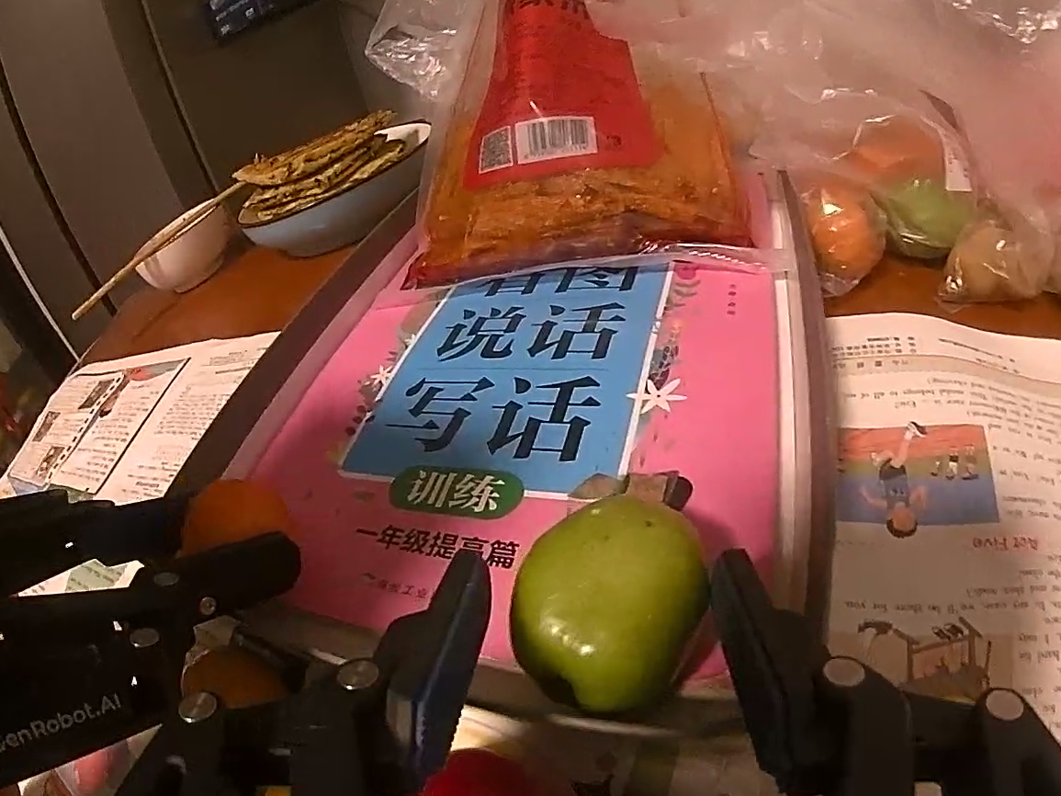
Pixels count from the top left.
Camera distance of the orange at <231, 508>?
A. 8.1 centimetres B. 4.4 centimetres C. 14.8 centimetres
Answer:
C
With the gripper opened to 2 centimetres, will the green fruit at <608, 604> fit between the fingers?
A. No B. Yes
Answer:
A
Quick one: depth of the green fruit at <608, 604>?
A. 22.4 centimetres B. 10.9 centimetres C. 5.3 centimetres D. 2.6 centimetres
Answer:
B
